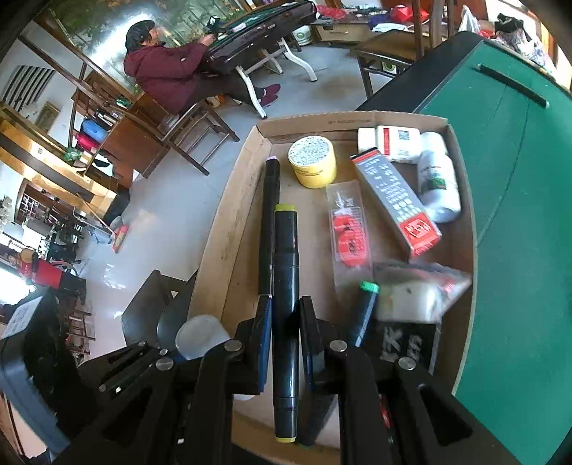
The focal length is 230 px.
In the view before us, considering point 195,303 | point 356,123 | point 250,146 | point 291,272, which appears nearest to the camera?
point 291,272

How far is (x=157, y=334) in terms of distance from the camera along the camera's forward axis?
0.241 m

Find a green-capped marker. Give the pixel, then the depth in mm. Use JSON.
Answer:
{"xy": [364, 310], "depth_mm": 133}

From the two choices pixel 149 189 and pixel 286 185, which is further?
pixel 149 189

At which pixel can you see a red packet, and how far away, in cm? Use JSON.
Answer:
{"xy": [348, 226], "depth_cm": 17.0}

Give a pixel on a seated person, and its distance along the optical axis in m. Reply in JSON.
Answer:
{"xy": [166, 72], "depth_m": 0.960}

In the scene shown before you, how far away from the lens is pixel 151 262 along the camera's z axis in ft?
5.241

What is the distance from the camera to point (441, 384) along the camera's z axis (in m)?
0.048

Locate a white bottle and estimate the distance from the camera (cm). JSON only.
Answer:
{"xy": [439, 186], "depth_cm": 13.6}

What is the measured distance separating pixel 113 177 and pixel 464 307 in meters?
3.432

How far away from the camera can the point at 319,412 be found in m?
0.125

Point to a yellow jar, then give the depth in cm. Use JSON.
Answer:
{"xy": [312, 162], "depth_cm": 17.9}

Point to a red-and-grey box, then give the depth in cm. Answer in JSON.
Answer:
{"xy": [395, 200], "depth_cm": 15.0}

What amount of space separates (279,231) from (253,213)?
0.351 feet

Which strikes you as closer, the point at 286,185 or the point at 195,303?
the point at 195,303

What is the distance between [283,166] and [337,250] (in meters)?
0.115

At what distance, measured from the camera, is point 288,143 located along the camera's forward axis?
0.244 meters

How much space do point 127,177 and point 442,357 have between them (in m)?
3.287

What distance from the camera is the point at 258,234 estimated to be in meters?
0.214

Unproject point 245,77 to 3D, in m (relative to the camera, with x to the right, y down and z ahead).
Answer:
(-0.294, -1.149, 1.366)

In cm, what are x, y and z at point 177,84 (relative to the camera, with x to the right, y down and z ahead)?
(-67.2, -94.0, 107.3)

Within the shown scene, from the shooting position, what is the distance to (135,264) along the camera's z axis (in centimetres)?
172.3

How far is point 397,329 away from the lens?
113 mm
